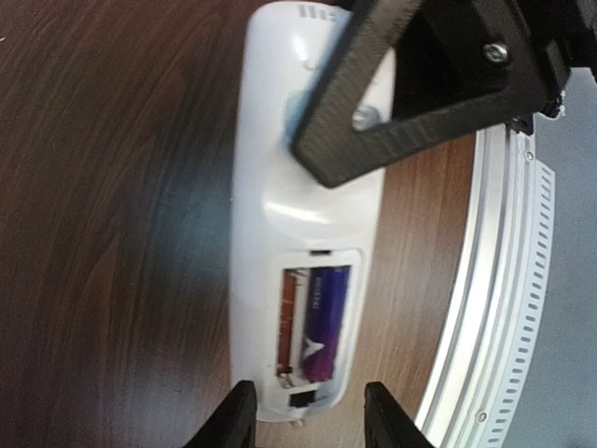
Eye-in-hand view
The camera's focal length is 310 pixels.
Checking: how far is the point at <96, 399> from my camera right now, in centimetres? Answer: Roughly 18.4 centimeters.
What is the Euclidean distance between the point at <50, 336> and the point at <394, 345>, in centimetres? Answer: Roughly 27.6 centimeters.
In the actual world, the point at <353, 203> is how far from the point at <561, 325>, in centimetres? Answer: Roughly 34.9 centimeters.
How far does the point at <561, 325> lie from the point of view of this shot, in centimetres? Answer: Roughly 26.6 centimeters.
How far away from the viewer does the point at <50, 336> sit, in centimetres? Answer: Roughly 18.3 centimeters.
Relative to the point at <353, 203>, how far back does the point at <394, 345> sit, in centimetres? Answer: Roughly 14.5 centimeters.
